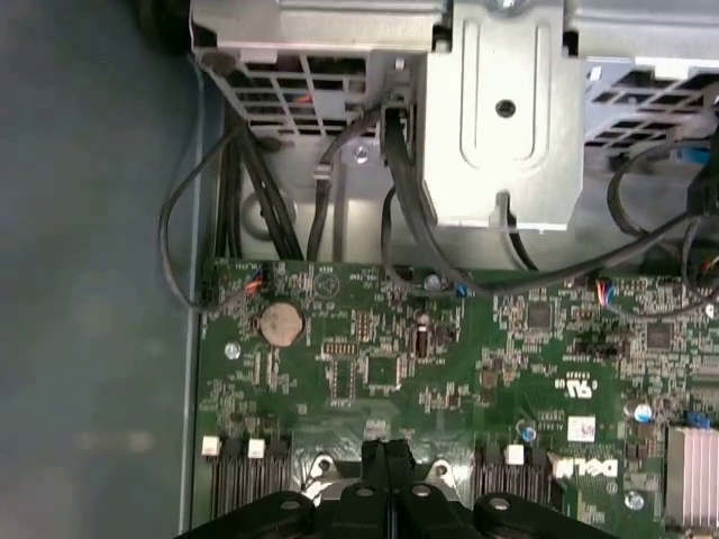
* **the point at column 619, row 75-the point at column 196, row 177 closer to camera:** the point at column 619, row 75
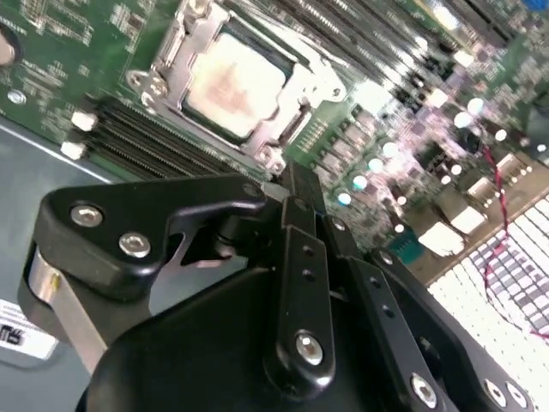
* **the point at column 338, row 395-the point at column 250, row 194 closer to camera:** the point at column 338, row 395
